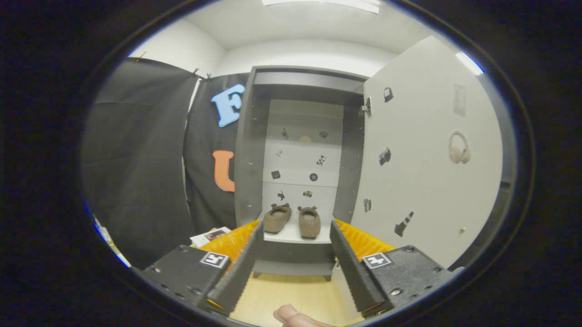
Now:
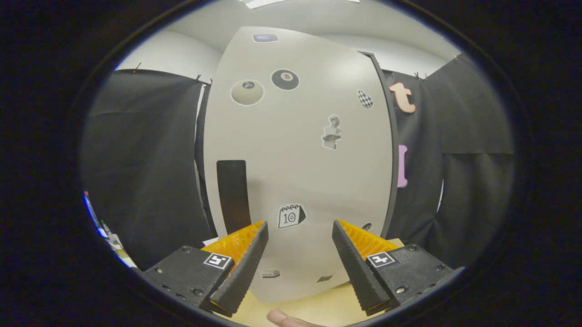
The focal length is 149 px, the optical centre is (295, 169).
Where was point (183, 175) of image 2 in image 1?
[170, 170]
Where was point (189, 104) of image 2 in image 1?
[182, 98]
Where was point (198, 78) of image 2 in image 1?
[195, 72]
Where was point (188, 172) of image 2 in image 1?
[175, 167]
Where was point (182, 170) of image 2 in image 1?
[169, 165]
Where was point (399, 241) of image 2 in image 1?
hidden
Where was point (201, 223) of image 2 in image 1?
[184, 217]
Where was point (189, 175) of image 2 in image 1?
[176, 170]
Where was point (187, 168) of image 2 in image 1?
[174, 163]
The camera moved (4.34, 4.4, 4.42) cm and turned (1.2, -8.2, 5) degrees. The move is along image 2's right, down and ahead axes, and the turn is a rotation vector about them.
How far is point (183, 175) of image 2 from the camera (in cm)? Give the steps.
Same point in image 1: (170, 170)
Lens distortion: too large to triangulate
Estimated depth ≈ 83.4 cm
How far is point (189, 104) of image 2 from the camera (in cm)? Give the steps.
Same point in image 1: (182, 98)
Lens distortion: too large to triangulate
Estimated depth ≈ 81.7 cm
